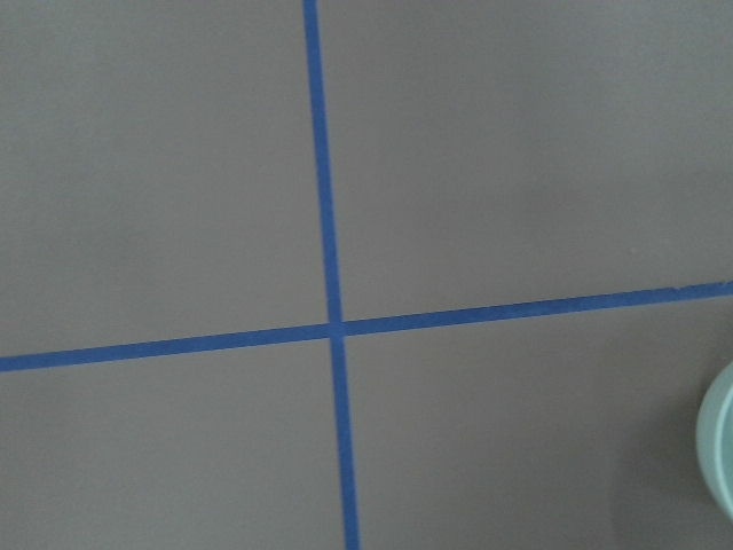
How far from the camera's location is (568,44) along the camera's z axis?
374mm

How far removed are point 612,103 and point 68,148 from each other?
38.0 centimetres

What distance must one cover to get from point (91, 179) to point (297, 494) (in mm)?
257

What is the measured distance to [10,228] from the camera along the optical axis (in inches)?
14.37

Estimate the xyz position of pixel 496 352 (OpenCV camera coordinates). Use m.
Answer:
(0.088, 0.050, 0.361)

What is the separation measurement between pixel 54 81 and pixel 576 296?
392 mm

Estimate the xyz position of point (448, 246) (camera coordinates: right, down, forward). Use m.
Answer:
(0.056, -0.021, 0.365)

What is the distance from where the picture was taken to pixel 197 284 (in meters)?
0.363

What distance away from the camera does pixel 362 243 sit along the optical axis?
0.365 meters

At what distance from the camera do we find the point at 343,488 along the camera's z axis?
1.166 feet

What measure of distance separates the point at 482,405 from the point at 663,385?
4.87 inches

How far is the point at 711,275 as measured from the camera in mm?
365

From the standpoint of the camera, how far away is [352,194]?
0.367 metres

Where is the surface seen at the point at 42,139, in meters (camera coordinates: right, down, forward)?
(-0.225, -0.097, 0.369)

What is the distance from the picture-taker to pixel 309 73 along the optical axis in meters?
0.372

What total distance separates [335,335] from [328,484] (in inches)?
3.90

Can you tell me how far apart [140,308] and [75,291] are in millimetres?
46

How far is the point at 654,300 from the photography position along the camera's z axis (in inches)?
14.32
